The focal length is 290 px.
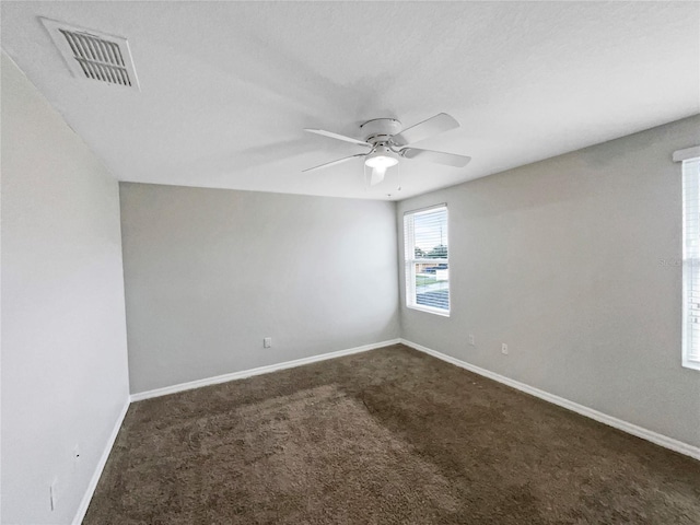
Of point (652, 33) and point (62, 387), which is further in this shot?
point (62, 387)

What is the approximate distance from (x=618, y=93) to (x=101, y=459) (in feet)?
13.4

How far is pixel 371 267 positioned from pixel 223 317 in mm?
2207

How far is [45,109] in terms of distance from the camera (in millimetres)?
1524

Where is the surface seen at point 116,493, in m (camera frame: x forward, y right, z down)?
(1.86, -1.48, 1.47)

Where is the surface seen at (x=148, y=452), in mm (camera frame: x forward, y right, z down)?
(2256, -1553, 1460)

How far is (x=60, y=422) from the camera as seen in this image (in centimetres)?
149

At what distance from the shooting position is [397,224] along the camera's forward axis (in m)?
4.80

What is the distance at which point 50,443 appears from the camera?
4.55 ft

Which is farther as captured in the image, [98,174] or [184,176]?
[184,176]

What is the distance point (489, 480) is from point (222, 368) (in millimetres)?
2957

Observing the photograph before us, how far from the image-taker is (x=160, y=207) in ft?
10.6

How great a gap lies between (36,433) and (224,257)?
7.95 ft

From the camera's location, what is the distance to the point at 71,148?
1845mm

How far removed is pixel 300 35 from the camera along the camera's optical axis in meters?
1.15

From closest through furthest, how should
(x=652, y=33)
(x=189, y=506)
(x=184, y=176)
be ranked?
1. (x=652, y=33)
2. (x=189, y=506)
3. (x=184, y=176)

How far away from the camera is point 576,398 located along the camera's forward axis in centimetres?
263

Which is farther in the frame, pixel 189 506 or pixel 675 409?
pixel 675 409

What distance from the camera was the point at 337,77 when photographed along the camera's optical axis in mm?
1413

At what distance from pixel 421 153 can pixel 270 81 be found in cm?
112

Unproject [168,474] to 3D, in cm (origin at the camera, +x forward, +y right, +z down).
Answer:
(201, -124, 145)

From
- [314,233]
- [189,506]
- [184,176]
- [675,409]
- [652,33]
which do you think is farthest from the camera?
[314,233]

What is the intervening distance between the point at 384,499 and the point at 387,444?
0.51m
